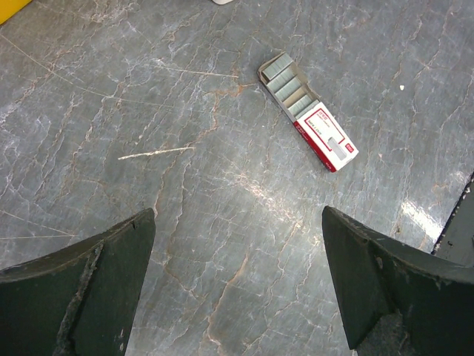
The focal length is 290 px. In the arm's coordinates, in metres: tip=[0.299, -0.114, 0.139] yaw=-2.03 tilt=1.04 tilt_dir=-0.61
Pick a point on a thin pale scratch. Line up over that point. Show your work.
Thin pale scratch: at (173, 150)
Where the gripper would land: (204, 220)
Gap right in the image ~ -0.031 m
Gap up in the image ~ 0.065 m
Image right, in the arm's axes = (cos(yaw), sin(yaw)) = (cos(-2.03), sin(-2.03)) = (-0.443, -0.896)
Image up, in the arm's axes = (-sin(yaw), cos(yaw)) = (0.896, -0.443)
Move = gap right * image right + gap up * image up = -0.031 * (-0.443, -0.896) + 0.065 * (0.896, -0.443) = (0.072, -0.001) m
New position = tip + move = (0.299, -0.114) + (0.072, -0.001) = (0.371, -0.115) m
Length of the move = sqrt(0.072**2 + (-0.001)**2) = 0.072 m
Lined up before the move (within 0.02 m)? 0.072 >= 0.02, so no
